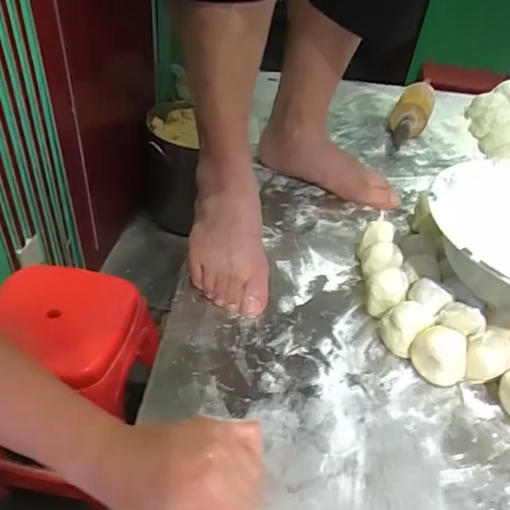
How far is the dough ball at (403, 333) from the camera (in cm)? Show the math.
Edge pixels: (422, 304), (388, 349)
Physical span ≈ 6.3 cm
Span in pixels = √((422 - 388)² + (349 - 304)²) = 56 px
Focal length ≈ 470 px
Distance from the camera = focal length × physical span / span in pixels = 470 × 6.3 / 56 = 52.9 cm
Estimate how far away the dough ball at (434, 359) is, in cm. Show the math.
Edge pixels: (437, 325), (437, 386)
Physical span ≈ 6.5 cm
Span in pixels = 386 - 325 = 61 px
Distance from the camera = focal length × physical span / span in pixels = 470 × 6.5 / 61 = 50.1 cm
